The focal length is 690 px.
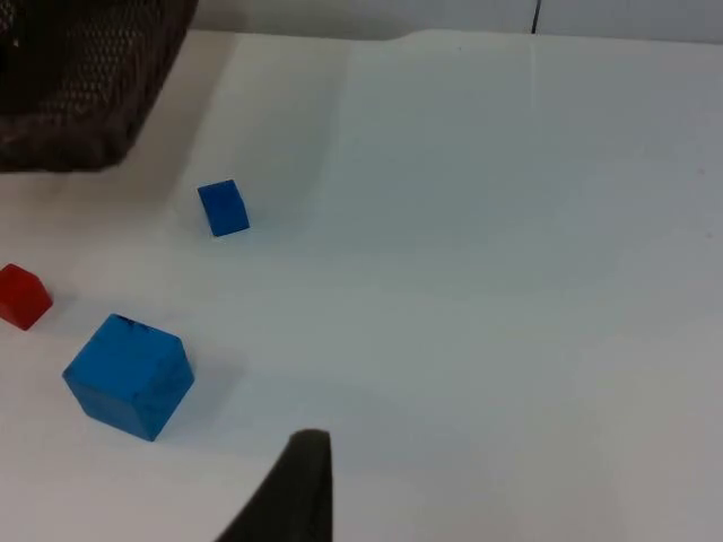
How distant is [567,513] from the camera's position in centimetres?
39.1

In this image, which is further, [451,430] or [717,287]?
[717,287]

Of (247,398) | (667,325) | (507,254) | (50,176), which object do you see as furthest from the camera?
(50,176)

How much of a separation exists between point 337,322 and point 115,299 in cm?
16.0

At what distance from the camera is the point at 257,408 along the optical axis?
0.44 meters

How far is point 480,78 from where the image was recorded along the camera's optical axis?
66.6cm

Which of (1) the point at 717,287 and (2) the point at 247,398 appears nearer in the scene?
(2) the point at 247,398

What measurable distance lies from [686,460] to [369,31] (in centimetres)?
52.8

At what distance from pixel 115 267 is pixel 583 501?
35.8 centimetres

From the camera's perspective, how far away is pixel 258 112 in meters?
0.64

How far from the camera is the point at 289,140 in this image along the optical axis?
23.94 inches

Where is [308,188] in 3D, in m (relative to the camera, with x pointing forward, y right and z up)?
(0.568, -0.042, 0.085)

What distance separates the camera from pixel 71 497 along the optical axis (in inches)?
15.77

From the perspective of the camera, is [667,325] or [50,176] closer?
[667,325]

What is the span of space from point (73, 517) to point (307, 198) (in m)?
0.29

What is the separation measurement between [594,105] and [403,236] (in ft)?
0.80

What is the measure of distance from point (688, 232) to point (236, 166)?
0.36 meters

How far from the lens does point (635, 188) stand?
56.4cm

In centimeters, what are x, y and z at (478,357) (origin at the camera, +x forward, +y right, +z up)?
(45.9, 7.9, -4.5)

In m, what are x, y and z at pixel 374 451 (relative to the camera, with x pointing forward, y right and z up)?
(0.416, 0.009, -0.097)

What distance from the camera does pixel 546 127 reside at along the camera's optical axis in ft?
2.02

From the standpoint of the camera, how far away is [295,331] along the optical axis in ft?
1.56

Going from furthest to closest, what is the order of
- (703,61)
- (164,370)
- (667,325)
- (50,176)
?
1. (703,61)
2. (50,176)
3. (667,325)
4. (164,370)
